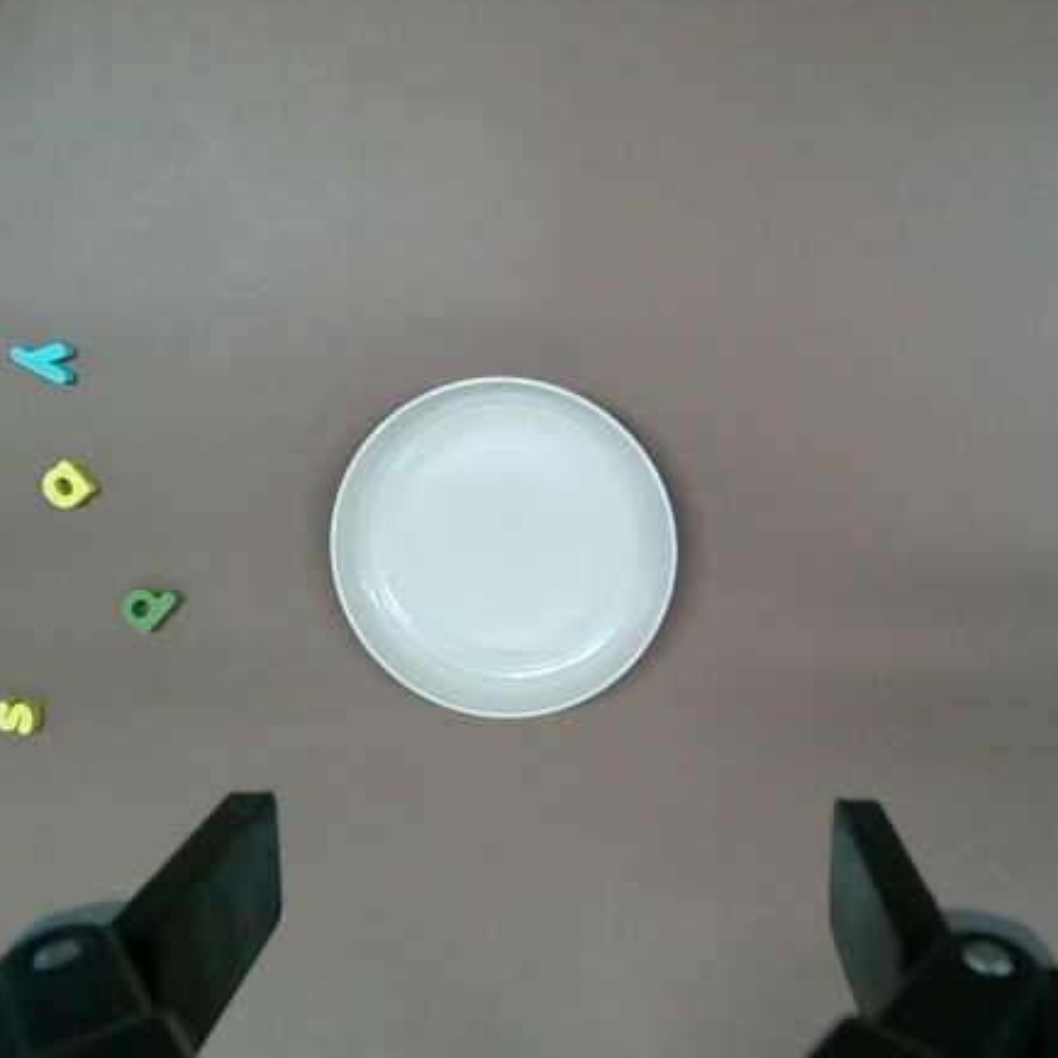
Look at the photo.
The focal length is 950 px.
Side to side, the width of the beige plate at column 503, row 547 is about 202 millimeters.
